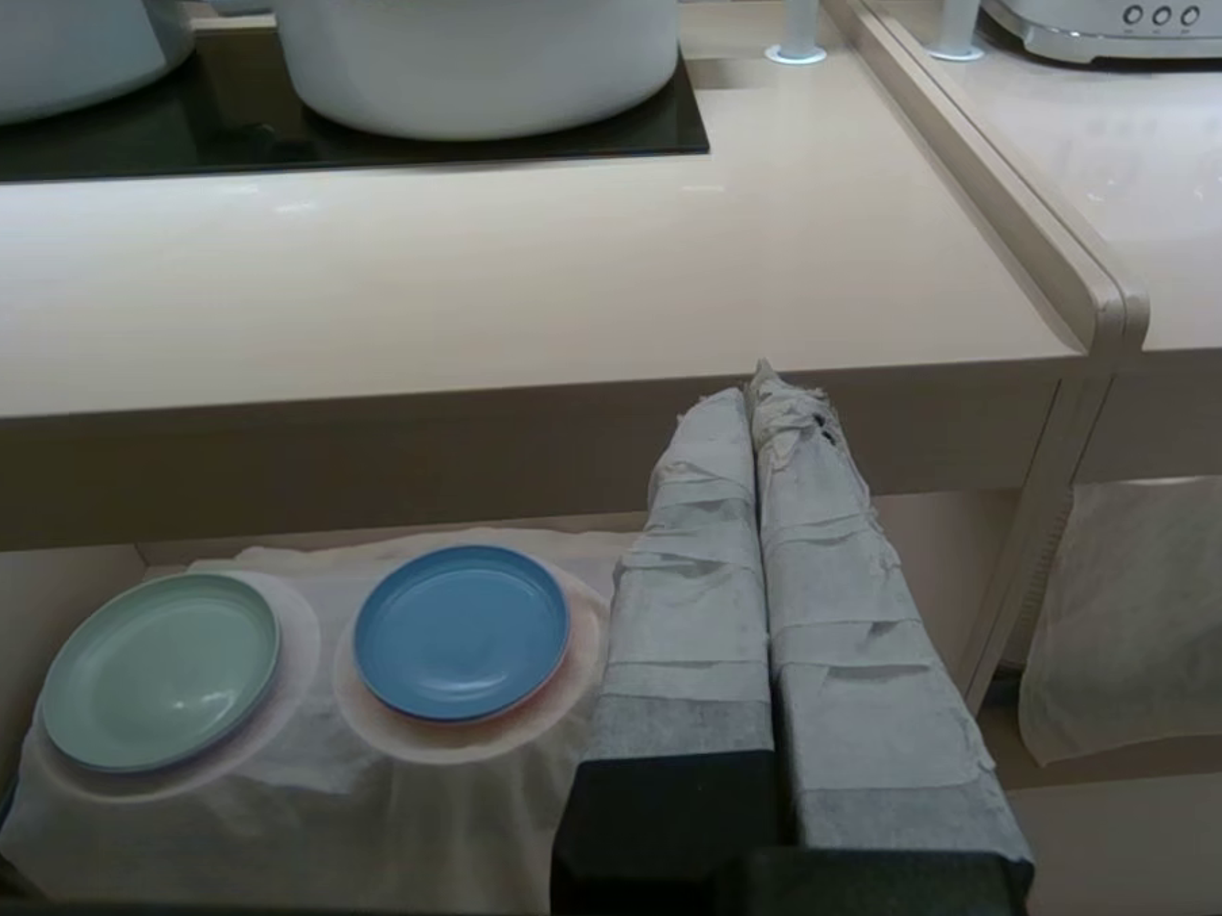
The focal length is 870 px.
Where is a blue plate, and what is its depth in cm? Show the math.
Pixel: (462, 621)
Opposite edges: (358, 668), (565, 599)
Size in pixels = sqrt((565 - 358)^2 + (668 - 599)^2) = 218 px
Real size: about 19.1 cm
Depth = focal length * real size / size in pixels = 870 * 19.1 / 218 = 76.2 cm
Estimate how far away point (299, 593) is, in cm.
84.6
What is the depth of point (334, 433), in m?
0.427
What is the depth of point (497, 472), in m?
0.455
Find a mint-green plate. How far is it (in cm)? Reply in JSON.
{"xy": [161, 673], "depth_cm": 77.3}
